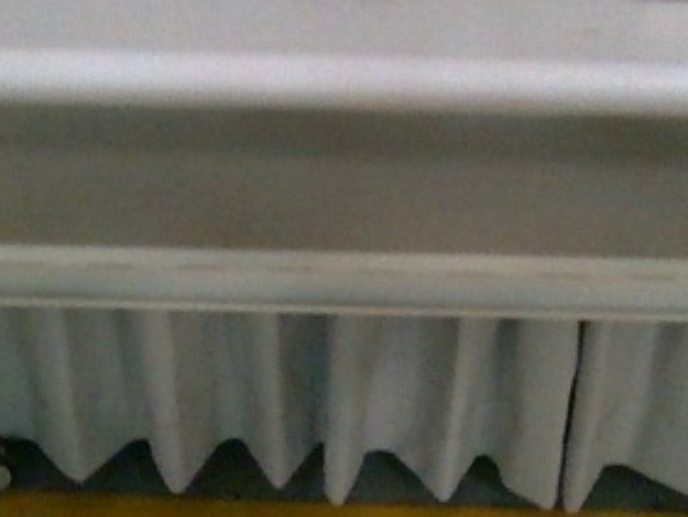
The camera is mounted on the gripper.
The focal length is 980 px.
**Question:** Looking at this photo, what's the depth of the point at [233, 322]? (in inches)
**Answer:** 39.0 inches

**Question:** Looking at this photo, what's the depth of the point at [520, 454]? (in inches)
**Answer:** 40.8 inches

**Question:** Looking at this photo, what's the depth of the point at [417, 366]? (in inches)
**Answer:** 40.0 inches

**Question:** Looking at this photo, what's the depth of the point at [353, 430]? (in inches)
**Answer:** 40.2 inches

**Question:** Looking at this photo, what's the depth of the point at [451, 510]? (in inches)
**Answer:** 39.9 inches

